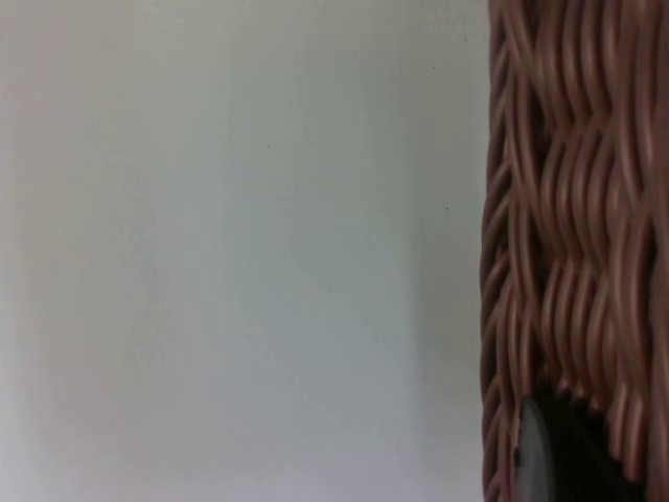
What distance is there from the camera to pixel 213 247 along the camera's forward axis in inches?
10.84

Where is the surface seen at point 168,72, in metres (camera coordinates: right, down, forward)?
(-0.070, -0.078, 0.265)

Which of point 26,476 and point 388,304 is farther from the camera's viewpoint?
point 388,304

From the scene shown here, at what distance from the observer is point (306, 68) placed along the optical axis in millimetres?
291

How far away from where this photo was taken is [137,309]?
26.3 cm

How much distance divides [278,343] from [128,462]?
0.258 ft

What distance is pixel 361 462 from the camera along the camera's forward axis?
0.313 meters

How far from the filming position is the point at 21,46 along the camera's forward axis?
0.794 ft

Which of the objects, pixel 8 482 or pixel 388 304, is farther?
pixel 388 304

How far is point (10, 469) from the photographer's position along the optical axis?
9.70 inches

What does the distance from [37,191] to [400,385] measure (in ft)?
0.610

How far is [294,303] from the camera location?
29.3 cm

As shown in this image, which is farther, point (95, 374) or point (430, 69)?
point (430, 69)

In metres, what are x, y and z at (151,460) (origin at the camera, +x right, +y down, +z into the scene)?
(-0.078, 0.082, 0.269)

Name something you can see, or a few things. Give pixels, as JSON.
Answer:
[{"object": "basket wall", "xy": [571, 241]}]

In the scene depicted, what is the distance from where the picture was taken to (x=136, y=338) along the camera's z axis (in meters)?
0.263

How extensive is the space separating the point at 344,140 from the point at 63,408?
0.166m
